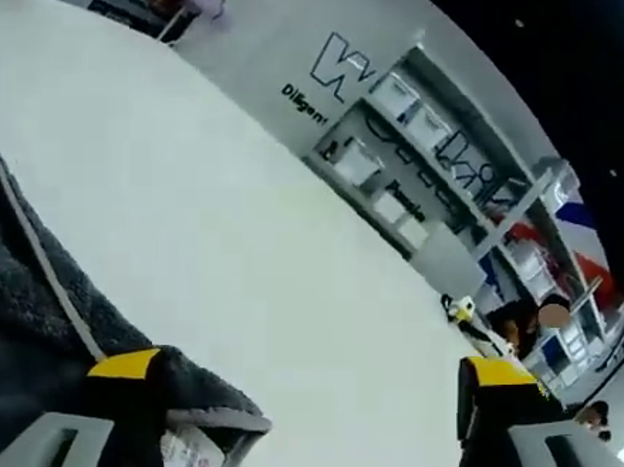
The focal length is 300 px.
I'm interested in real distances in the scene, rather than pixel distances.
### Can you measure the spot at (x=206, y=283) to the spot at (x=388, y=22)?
Close to 2.9 meters.

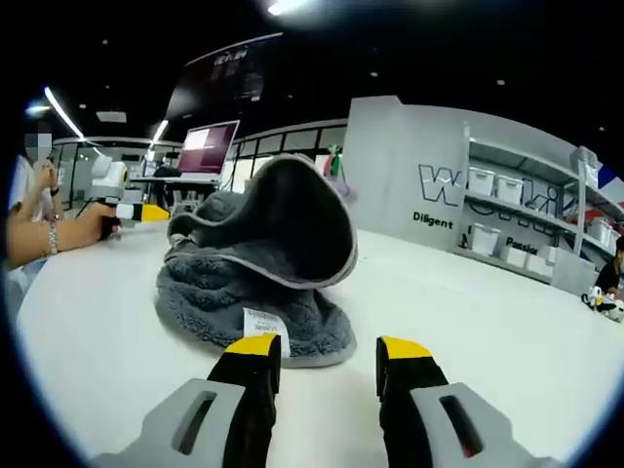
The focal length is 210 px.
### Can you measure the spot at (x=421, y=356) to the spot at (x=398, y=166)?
Close to 2.8 meters.

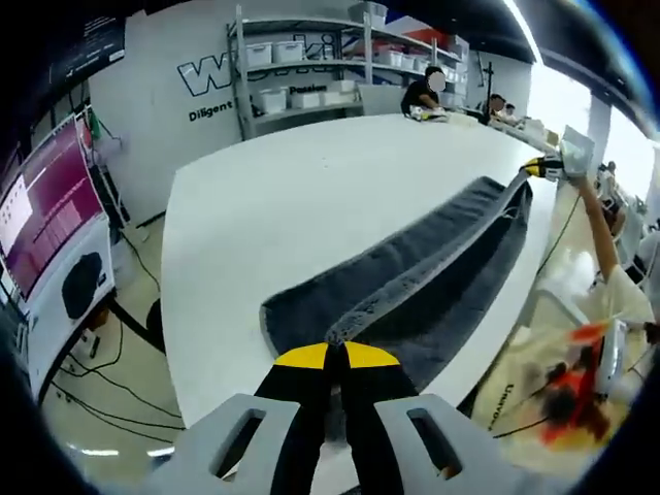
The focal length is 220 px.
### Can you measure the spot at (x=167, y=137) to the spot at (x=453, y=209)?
Close to 2.7 meters.

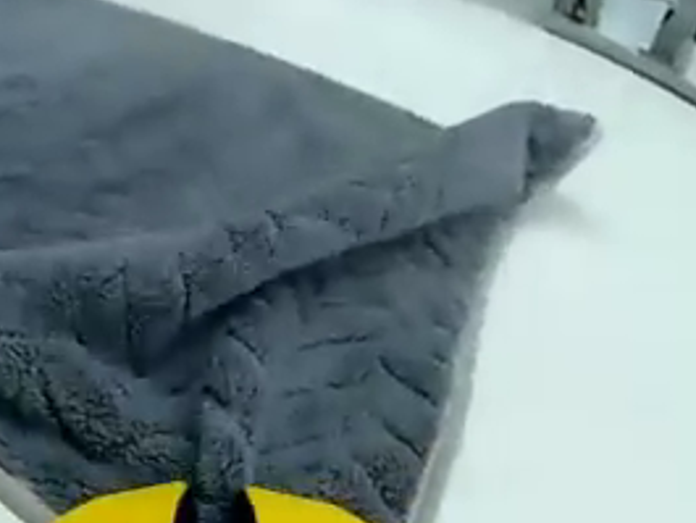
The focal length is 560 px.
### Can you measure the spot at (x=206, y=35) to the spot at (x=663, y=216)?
Close to 0.4 meters.

